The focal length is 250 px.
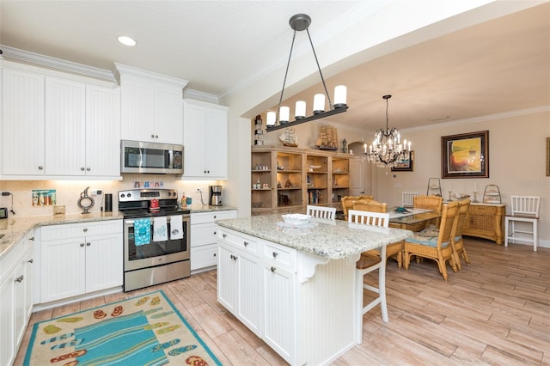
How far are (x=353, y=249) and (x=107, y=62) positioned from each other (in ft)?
11.4

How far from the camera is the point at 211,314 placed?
2.46 meters

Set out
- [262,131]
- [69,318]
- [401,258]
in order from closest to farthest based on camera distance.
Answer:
[69,318]
[401,258]
[262,131]

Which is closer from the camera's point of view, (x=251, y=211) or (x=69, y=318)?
(x=69, y=318)

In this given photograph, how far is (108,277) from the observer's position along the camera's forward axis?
111 inches

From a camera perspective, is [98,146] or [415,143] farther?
[415,143]

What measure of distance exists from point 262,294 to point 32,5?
3.01m

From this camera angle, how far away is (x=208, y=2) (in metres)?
2.00

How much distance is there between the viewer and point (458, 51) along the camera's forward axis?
2785 mm

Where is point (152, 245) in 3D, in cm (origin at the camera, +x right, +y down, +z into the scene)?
(-153, 78, 307)

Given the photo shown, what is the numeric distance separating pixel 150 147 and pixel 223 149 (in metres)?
1.07

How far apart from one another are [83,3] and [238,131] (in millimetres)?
2137

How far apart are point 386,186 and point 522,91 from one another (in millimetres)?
3714

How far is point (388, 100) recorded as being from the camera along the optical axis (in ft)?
14.4

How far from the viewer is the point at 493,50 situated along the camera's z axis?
275 centimetres

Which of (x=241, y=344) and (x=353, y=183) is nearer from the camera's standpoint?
(x=241, y=344)

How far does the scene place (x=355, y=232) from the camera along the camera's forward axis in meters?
1.90

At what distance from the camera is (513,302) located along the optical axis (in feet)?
8.86

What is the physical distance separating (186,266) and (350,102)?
3.87 metres

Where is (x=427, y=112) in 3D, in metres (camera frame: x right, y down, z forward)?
(3.24, -1.49, 5.23)

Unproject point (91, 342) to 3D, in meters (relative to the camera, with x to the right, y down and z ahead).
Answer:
(-1.51, 1.31, 2.03)

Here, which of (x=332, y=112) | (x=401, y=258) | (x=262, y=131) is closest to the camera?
(x=332, y=112)

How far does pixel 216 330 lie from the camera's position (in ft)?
7.22
